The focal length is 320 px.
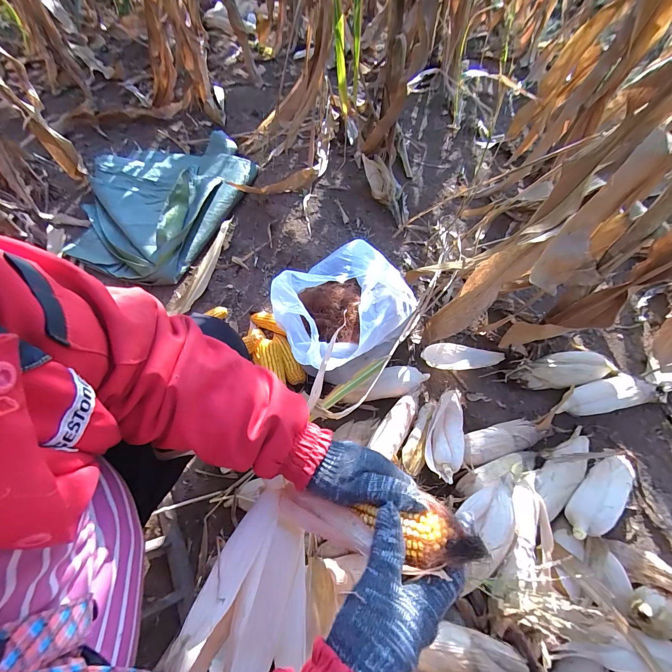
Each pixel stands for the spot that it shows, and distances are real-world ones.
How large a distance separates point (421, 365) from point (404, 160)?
134.4cm

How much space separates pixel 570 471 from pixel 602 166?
1.774ft

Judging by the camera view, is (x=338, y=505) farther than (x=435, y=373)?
No

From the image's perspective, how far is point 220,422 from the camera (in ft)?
0.979

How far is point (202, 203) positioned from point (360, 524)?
1.349 m

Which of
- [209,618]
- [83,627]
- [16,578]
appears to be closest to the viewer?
[16,578]

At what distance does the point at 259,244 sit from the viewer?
1.161 metres

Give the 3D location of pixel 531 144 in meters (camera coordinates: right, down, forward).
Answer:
(0.875, -0.858, 1.436)

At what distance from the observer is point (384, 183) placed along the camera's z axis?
4.413 ft

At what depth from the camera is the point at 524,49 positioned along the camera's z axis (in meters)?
1.731

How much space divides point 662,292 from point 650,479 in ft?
2.228

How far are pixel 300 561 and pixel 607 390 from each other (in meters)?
0.802

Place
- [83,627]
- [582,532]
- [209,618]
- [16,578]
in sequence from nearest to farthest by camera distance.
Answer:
1. [16,578]
2. [83,627]
3. [209,618]
4. [582,532]

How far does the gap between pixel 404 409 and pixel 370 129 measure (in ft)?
5.084

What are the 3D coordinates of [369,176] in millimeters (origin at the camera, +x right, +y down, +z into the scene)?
(140, -671, 1346)

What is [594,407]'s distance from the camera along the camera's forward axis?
750mm

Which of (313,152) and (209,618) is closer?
(209,618)

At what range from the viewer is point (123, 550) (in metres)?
0.297

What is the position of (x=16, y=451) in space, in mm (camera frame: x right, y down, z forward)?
(-129, 47, 130)

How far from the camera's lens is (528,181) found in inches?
50.33

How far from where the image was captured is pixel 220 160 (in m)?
1.634

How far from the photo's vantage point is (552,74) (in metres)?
1.296

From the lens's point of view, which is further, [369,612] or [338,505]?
[338,505]
